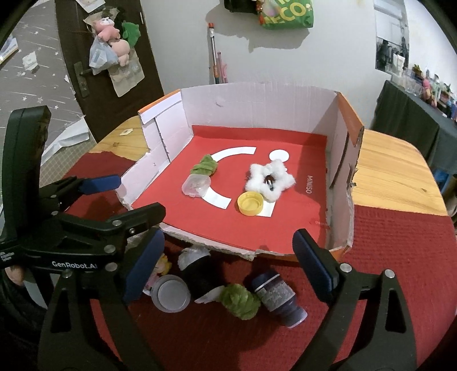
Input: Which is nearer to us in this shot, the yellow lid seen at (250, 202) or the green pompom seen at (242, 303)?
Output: the green pompom
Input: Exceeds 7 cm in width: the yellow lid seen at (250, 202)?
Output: no
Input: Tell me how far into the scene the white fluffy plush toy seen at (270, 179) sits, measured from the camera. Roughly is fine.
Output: around 23 cm
